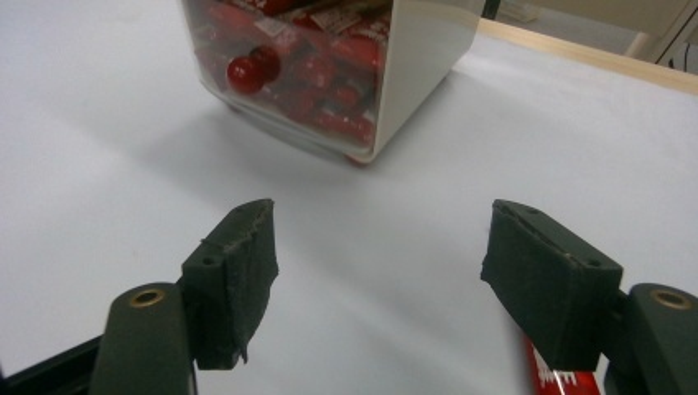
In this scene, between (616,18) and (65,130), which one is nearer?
(65,130)

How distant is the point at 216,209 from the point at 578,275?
0.160 m

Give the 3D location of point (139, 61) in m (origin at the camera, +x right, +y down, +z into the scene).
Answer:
(-0.161, -0.104, 0.273)

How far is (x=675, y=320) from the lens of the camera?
0.187 ft

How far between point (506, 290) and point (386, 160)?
0.133 meters

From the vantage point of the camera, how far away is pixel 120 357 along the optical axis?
50mm

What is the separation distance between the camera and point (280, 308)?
14.9cm

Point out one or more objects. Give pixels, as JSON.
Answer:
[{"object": "small packet", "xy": [553, 374]}]

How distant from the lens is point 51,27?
303mm

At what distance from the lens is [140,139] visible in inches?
8.44

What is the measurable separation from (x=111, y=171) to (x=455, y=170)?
0.635 feet

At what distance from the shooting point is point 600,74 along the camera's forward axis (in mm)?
296

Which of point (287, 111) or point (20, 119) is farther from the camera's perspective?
point (20, 119)

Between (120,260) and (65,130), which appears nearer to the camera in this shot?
(120,260)

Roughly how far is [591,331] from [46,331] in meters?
0.180

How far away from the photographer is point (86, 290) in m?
0.150

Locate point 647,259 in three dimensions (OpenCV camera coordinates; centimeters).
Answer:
(14.8, 3.1, 17.5)

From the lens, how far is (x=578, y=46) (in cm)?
37.6
